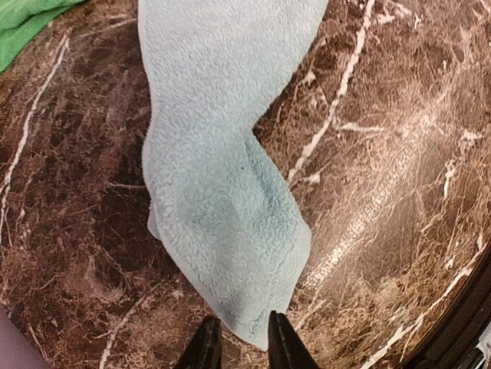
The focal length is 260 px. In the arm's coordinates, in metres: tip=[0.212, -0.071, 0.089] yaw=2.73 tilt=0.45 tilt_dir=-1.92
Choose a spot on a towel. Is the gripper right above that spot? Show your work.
Towel: at (220, 58)
Spot straight below the gripper: (247, 289)
Offset right in the image ~ -0.012 m
Offset up in the image ~ 0.126 m
Image right, in the arm's axes = (cos(yaw), sin(yaw)) = (cos(2.73), sin(2.73)) = (-0.916, 0.400)
Image up, in the arm's axes = (-sin(yaw), cos(yaw)) = (-0.400, -0.916)
Move = offset right * image right + offset up * image up = -0.012 * (-0.916, 0.400) + 0.126 * (-0.400, -0.916) = (-0.039, -0.120) m
New position = tip + move = (0.212, -0.071) + (-0.039, -0.120) = (0.173, -0.191) m
Length of the move = sqrt((-0.039)**2 + (-0.120)**2) = 0.126 m
Lined up (within 0.02 m)? 0.126 >= 0.02, so no
